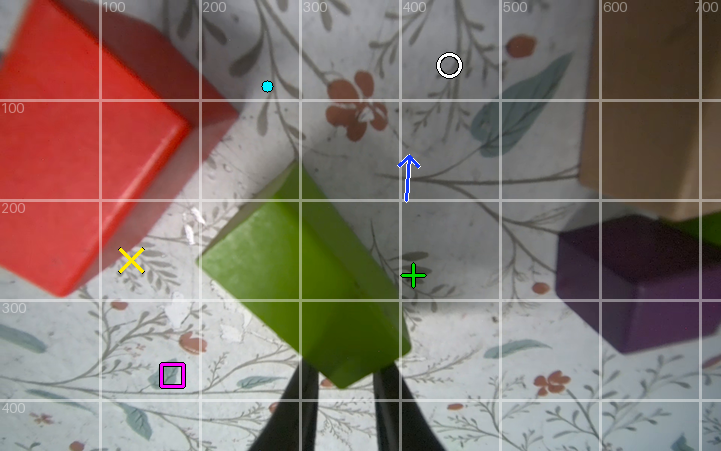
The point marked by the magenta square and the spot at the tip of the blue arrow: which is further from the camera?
The point marked by the magenta square

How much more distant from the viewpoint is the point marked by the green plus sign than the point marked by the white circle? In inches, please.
1.1 inches

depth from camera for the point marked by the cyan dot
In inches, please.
2.9 inches

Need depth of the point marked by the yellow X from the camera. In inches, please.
3.8 inches

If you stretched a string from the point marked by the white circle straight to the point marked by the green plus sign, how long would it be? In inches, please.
2.7 inches

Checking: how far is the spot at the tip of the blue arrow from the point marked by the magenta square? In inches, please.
5.6 inches

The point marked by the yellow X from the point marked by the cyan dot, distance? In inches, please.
3.2 inches

